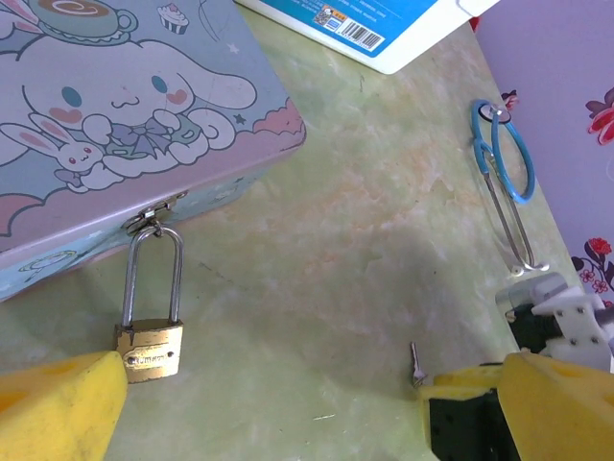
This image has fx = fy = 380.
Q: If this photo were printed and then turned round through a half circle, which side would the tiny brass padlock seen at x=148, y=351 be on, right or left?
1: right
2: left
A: 1
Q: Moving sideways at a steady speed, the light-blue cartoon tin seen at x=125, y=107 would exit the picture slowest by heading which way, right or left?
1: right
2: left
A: 1
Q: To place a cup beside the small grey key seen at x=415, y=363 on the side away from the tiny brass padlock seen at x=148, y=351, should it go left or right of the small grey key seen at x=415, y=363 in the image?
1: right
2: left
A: 1
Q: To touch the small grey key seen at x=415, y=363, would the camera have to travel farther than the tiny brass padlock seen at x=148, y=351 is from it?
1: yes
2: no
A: 1
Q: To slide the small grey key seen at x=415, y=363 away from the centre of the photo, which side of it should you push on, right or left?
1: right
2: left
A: 2
